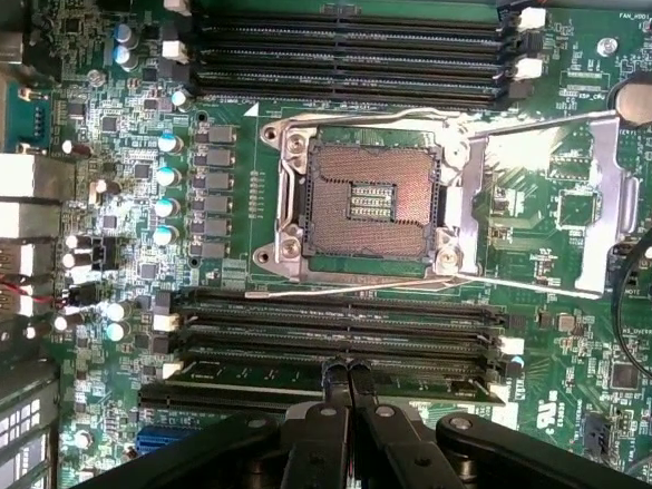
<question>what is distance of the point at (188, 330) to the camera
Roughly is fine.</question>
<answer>approximately 20 centimeters</answer>
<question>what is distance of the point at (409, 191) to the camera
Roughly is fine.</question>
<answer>approximately 20 centimeters</answer>
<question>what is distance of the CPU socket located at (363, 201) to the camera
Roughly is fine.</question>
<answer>approximately 20 centimeters</answer>
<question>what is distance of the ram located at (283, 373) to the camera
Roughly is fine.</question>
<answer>approximately 19 centimeters</answer>
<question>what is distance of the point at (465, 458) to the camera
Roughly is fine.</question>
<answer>approximately 10 centimeters</answer>
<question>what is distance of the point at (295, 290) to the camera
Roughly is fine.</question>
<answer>approximately 20 centimeters</answer>
